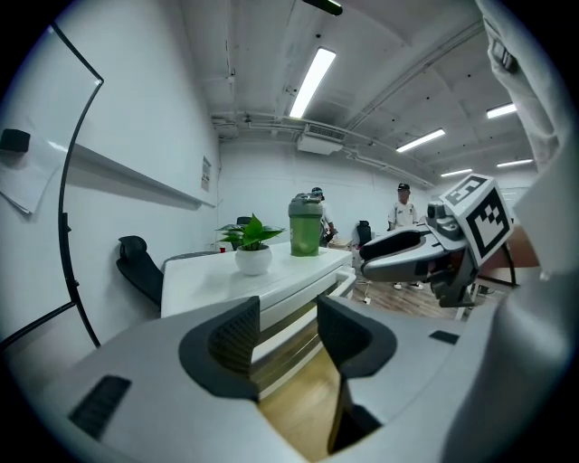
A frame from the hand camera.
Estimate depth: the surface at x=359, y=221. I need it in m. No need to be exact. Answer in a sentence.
The surface at x=359, y=221 is at a depth of 3.6 m.
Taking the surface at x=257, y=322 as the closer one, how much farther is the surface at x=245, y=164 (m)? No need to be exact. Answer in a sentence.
How much farther the surface at x=245, y=164 is than the surface at x=257, y=322 from the camera: 2.8 m.
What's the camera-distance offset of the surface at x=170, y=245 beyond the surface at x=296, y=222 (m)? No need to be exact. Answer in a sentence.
The depth of the surface at x=170, y=245 exceeds that of the surface at x=296, y=222 by 1.0 m.
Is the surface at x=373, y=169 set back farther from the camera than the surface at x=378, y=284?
yes
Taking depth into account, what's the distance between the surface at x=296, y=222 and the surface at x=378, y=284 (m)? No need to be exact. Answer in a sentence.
The segment joining the surface at x=296, y=222 and the surface at x=378, y=284 has a length of 2.6 m.
